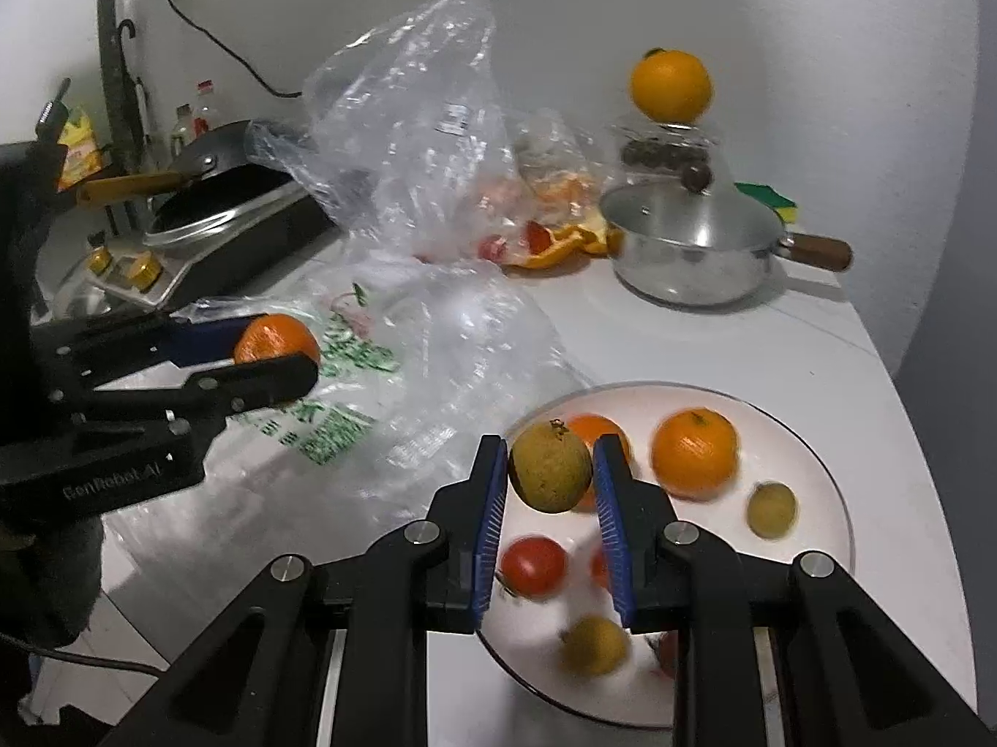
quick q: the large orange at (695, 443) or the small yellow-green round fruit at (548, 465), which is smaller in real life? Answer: The small yellow-green round fruit.
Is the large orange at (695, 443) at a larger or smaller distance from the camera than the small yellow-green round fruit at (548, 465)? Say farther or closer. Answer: Farther.
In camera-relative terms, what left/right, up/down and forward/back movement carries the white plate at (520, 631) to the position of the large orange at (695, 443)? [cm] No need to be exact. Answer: Right: 8 centimeters / up: 7 centimeters / forward: 4 centimeters.
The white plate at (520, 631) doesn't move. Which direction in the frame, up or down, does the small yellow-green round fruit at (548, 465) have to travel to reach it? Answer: Down.
